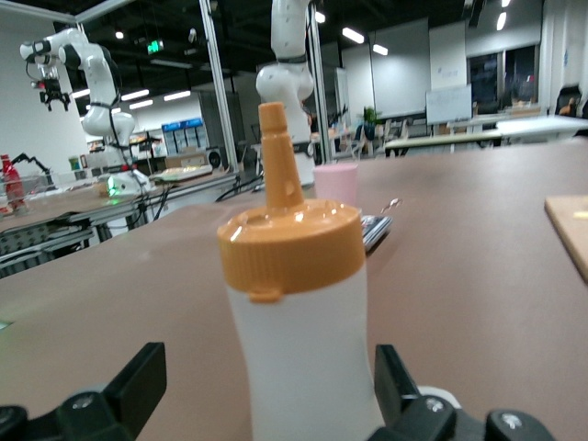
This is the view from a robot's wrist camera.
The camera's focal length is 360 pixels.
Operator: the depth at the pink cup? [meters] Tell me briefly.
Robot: Looks like 0.567 m.
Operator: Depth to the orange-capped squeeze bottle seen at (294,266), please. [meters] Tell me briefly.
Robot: It's 0.113 m away.
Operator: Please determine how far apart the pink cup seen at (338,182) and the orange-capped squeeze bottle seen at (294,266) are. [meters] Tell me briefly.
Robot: About 0.465 m apart.
